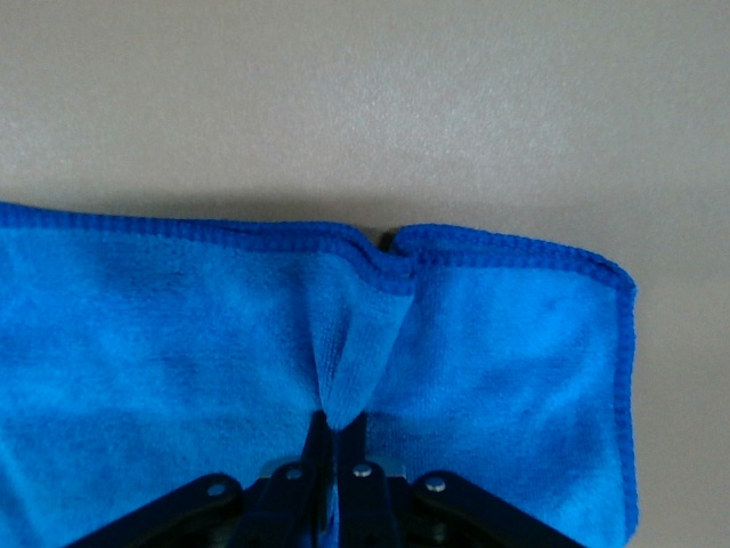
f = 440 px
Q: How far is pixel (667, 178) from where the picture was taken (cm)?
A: 13.6 cm
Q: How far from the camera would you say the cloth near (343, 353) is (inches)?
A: 5.4 in
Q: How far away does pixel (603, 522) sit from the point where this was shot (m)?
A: 0.155 m
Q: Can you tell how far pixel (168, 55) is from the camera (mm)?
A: 126 mm
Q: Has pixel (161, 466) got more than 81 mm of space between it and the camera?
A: Yes
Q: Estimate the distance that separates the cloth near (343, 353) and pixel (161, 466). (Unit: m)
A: 0.076 m
